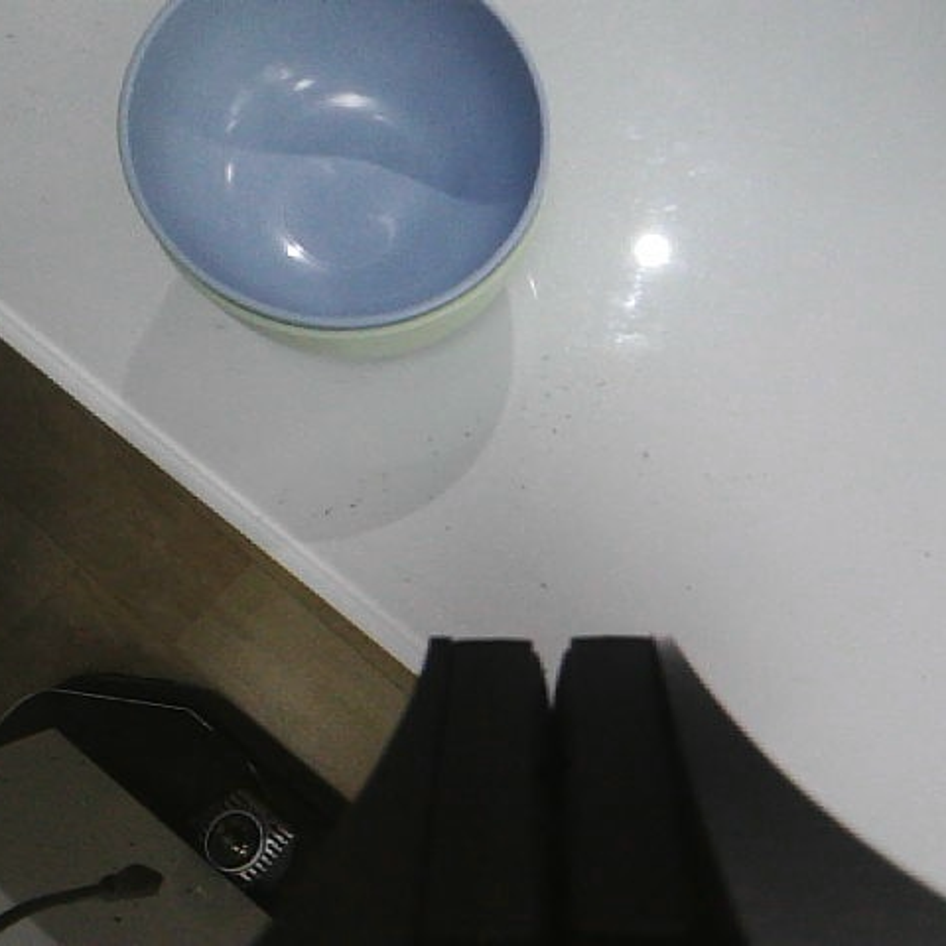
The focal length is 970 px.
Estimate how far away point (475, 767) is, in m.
0.088
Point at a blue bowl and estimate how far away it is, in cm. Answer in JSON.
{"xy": [332, 158], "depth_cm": 36.6}
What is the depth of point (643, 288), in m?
0.379
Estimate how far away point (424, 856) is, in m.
0.077
